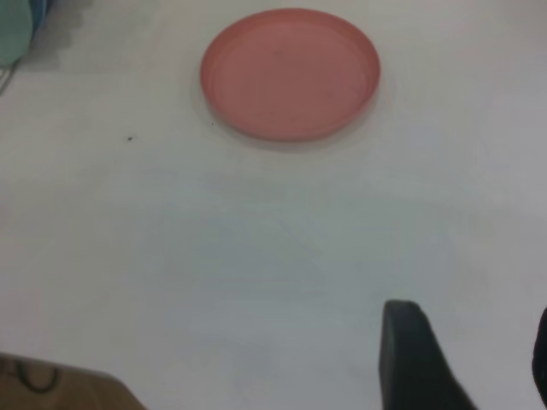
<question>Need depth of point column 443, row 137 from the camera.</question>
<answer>21.4 inches or so.</answer>
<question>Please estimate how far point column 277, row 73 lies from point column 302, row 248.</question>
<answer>They're about 9.0 inches apart.</answer>
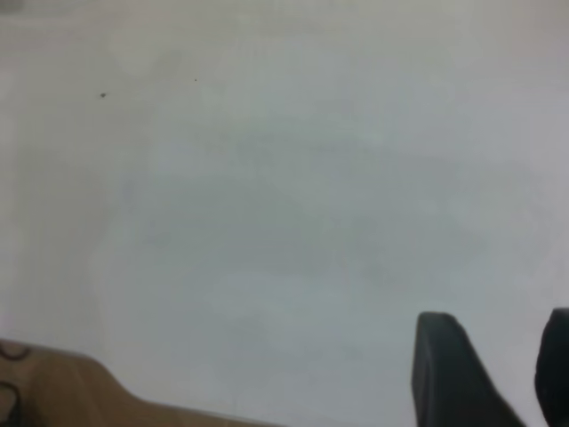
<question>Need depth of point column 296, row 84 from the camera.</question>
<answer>21.1 inches or so.</answer>
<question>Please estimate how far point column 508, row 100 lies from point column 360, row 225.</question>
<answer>They're about 7.9 inches apart.</answer>
